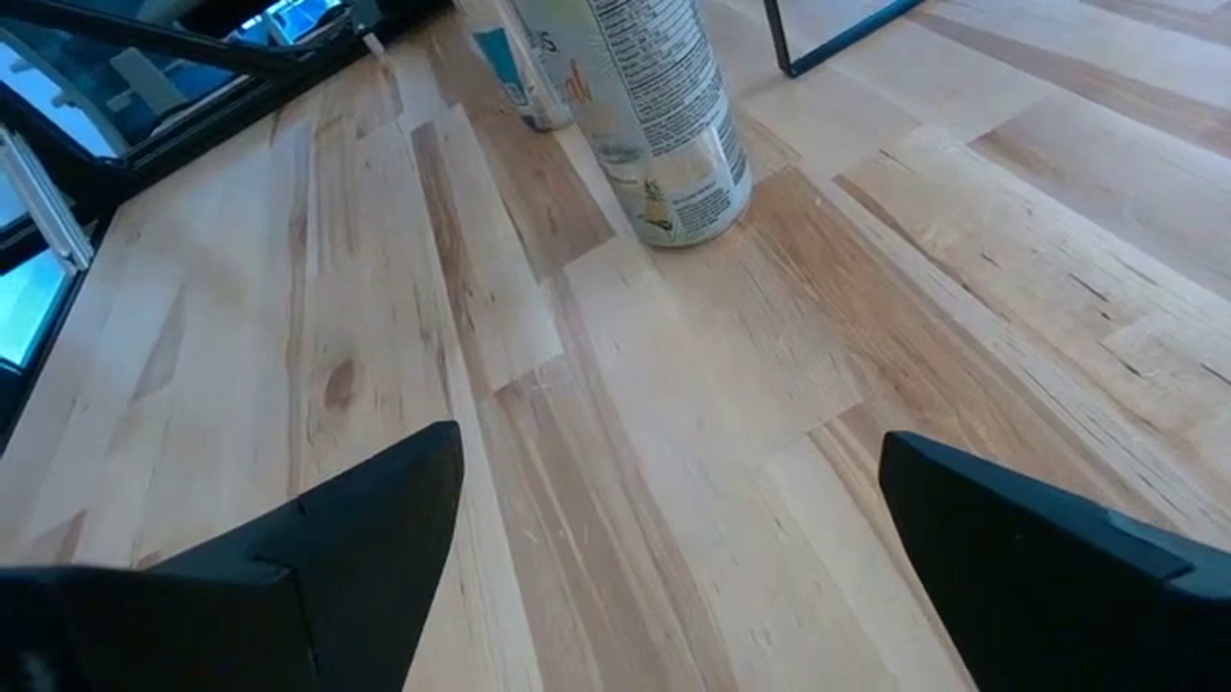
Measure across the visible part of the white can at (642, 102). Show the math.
Actual span ~ 5.3 cm
Edge pixels: (585, 133), (716, 64)
Span in the image = sqrt((716 - 585)**2 + (133 - 64)**2) = 148 px
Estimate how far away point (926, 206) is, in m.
0.233
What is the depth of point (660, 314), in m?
0.252
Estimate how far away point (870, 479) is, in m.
0.180
